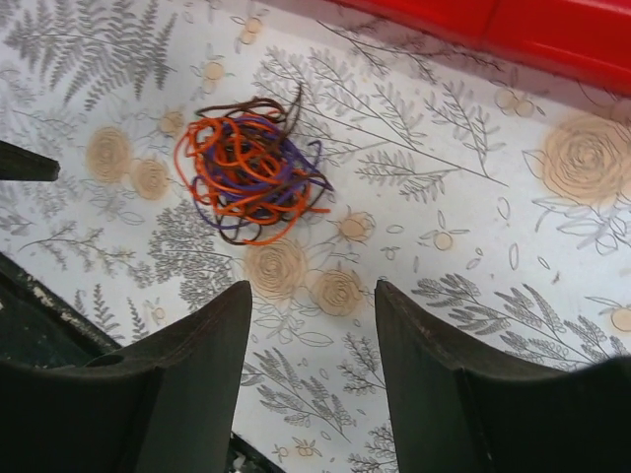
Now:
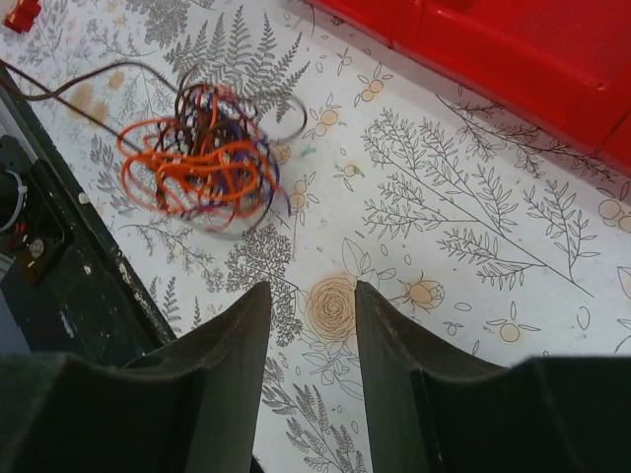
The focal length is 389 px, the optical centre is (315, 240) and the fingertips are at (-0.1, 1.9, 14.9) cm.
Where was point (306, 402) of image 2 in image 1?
[271, 366]
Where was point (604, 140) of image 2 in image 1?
[485, 29]
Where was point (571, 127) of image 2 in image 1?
[454, 23]
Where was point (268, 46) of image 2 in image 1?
[124, 5]
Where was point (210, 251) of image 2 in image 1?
[129, 246]
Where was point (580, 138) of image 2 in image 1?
[464, 33]
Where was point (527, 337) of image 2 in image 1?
[460, 240]
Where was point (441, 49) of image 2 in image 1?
out of view
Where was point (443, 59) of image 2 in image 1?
out of view
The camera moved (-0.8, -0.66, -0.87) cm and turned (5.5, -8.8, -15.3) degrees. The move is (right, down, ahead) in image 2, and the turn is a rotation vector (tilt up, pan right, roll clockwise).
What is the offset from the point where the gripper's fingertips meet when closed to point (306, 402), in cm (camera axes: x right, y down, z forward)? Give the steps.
Match in image 1: (271, 366)
Lens distortion: small
Corrected for the turn = (271, 366) rotated by (-5.5, 8.8, 15.3) degrees = (292, 398)
Shift in x = 292 - 306 = -14 px
Pixels from centre = 292 - 315 = -23 px
Depth = (focal length × move right - pixels from centre × move ahead) / shift = (389 × (-0.8) - (-23) × (-0.87)) / (-14) = (-311.2 - 20.01) / (-14) = -331.21 / (-14) = 23.7 cm
Right of the camera = (x - centre x) × depth / focal length = (306 - 315) × 23.7 / 389 = -0.5 cm
Down from the camera = (y - centre y) × depth / focal length = (402 - 240) × 23.7 / 389 = 9.9 cm
Offset = (right, down, depth) - fingertips = (-0.5, 9.9, 23.7) - (-0.1, 1.9, 14.9) = (-0.4, 8.0, 8.8) cm
Would the fingertips close on that exact spot? no
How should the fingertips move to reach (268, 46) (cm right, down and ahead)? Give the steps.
Match in image 1: (124, 5)
Lens distortion: small, but the parallax is too slight for a reliable depth
Depth by eye ≈ 29.9 cm
Right of the camera ≈ -3.7 cm
Down from the camera ≈ -15.1 cm
Offset = (right, down, depth) - fingertips = (-3.7, -15.1, 29.9) - (-0.1, 1.9, 14.9) = (-3.6, -17.0, 15.0) cm
Would the fingertips close on that exact spot? no
